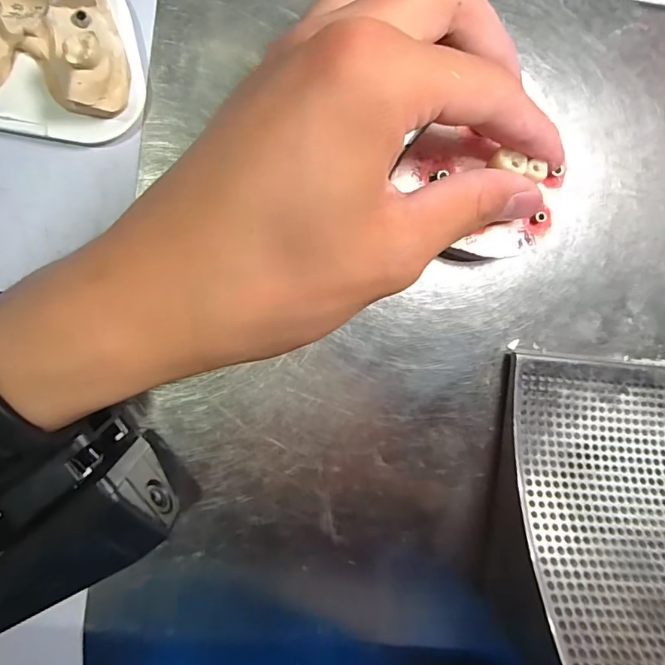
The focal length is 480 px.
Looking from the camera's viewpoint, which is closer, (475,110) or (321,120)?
(321,120)

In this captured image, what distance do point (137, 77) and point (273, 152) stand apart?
0.092 metres

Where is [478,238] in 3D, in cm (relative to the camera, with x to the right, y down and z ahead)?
(5.2, -3.5, 17.6)

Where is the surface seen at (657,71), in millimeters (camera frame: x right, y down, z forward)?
(133, -108, 196)

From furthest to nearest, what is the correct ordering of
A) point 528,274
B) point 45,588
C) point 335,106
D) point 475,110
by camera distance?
1. point 528,274
2. point 45,588
3. point 475,110
4. point 335,106

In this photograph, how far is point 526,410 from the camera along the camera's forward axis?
194 millimetres

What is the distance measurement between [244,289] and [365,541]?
128 mm

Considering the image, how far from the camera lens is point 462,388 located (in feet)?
0.650

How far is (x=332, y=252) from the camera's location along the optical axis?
0.118m

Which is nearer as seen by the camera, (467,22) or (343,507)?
(467,22)

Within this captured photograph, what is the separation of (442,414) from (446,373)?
0.016 metres

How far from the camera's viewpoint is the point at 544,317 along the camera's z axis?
0.654 ft

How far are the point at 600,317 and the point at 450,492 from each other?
92 mm

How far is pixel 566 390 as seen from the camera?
0.198 metres

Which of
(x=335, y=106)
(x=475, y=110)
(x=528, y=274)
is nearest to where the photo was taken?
(x=335, y=106)

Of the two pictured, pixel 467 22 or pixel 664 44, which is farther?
pixel 664 44

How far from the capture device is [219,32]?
0.166m

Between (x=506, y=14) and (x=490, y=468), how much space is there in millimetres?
180

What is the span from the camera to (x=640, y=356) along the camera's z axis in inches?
8.22

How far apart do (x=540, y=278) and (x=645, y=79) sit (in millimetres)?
94

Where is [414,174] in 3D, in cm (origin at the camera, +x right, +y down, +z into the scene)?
(2.9, -5.7, 16.9)

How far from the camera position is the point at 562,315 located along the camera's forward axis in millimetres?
201

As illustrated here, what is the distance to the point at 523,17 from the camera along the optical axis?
18.4cm
